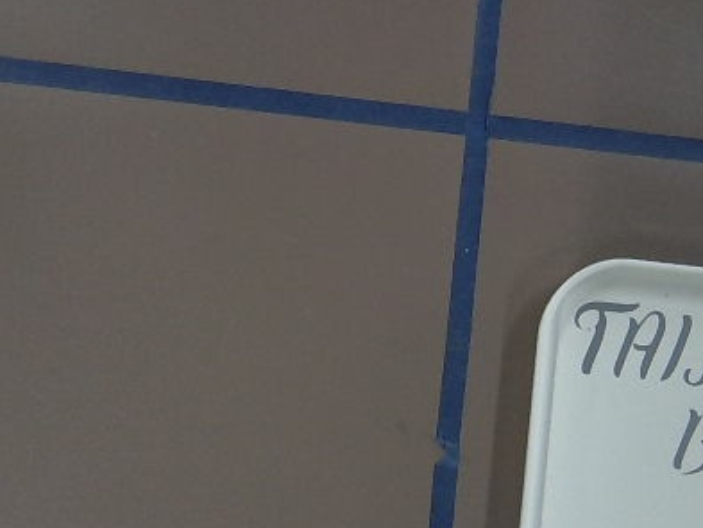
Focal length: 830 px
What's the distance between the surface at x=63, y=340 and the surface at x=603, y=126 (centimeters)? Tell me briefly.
Best guess: 23.9 centimeters.
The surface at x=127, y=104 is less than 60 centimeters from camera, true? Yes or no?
Yes.
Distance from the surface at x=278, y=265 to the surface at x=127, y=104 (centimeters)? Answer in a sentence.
My estimate is 8.8 centimeters.
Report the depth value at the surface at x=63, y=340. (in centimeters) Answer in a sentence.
It's 33.3 centimeters away.
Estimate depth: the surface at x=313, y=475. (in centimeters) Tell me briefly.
Maybe 33.5 centimeters.
